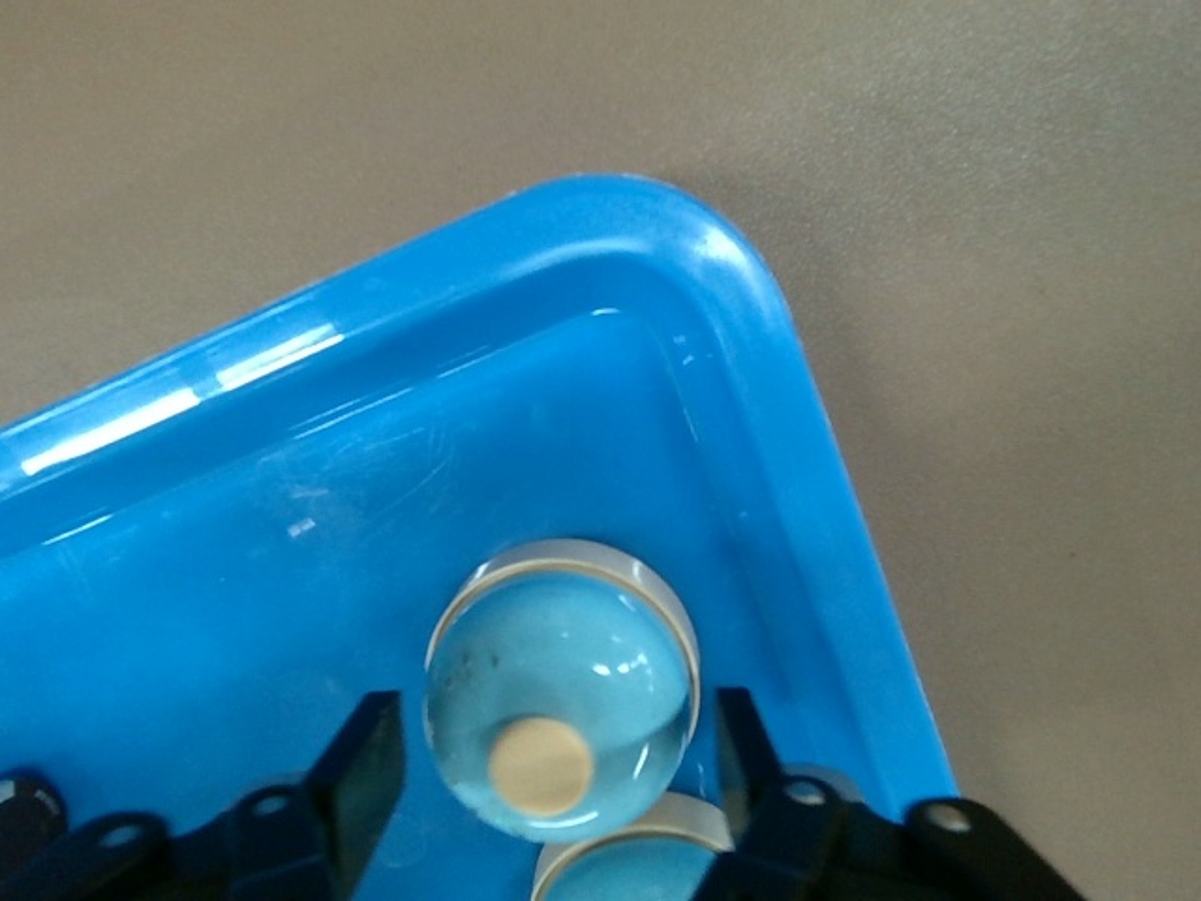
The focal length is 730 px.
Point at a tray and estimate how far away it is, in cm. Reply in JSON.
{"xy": [787, 432], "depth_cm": 13.5}
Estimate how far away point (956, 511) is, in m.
0.168
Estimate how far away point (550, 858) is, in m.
0.180
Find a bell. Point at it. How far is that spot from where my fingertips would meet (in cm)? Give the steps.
Where the fingertips would meet: at (556, 717), depth ≈ 16.4 cm
Bell: at (558, 657), depth ≈ 14.3 cm
Ahead = object depth - fingertip depth = 14.3 - 16.4 = -2.1 cm
Right of the fingertips ≈ 0.2 cm
Down from the fingertips ≈ -2.0 cm
Distance = √(ahead² + right² + down²) = √((-2.1)² + 0.2² + (-2.0)²) = 2.9 cm
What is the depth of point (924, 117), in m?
0.152
